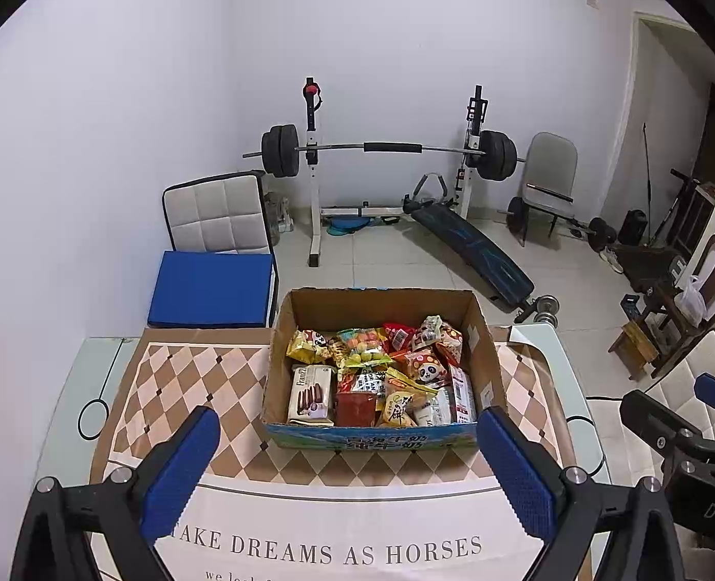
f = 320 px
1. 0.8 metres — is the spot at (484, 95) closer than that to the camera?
No.
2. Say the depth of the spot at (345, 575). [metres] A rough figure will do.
0.3 metres.
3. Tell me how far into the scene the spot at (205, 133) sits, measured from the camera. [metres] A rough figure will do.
About 1.3 metres from the camera.
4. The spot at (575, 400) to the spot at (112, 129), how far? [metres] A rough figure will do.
Approximately 1.3 metres.
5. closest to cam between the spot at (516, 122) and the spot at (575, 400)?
Going with the spot at (575, 400).
